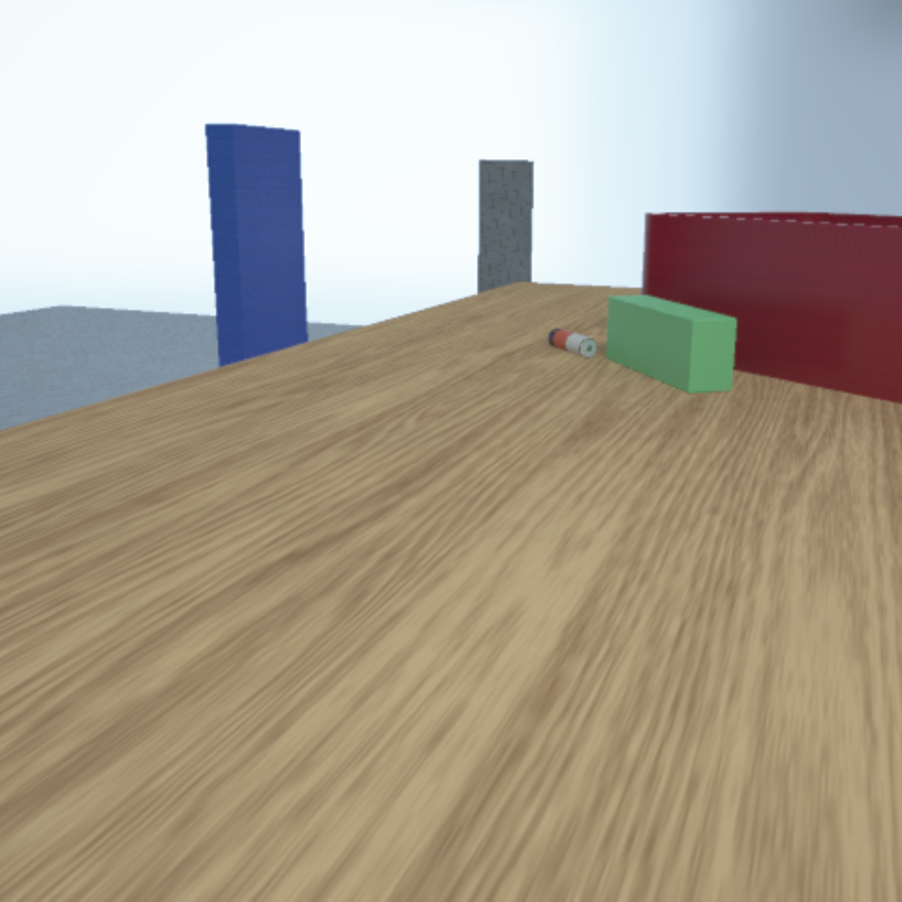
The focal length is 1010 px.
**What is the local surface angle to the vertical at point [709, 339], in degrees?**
0

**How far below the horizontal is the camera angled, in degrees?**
15

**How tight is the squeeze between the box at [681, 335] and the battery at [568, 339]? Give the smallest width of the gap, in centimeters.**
0.8

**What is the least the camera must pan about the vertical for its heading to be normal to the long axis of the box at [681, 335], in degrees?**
75

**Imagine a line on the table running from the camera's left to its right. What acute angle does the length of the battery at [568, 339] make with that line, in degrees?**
69

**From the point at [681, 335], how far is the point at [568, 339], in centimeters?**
13.5

